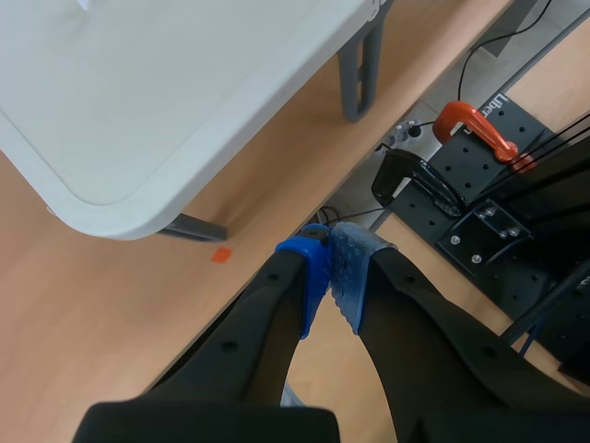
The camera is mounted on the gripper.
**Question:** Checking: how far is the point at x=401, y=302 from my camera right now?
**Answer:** Close to 8.8 cm.

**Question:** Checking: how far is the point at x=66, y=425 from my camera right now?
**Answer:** Close to 47.3 cm.

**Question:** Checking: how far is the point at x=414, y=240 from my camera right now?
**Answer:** Close to 42.5 cm.

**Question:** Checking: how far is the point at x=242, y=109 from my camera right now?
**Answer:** Close to 25.0 cm.

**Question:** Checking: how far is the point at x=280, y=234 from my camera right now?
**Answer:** Close to 46.6 cm.

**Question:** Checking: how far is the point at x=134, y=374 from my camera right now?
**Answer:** Close to 47.1 cm.

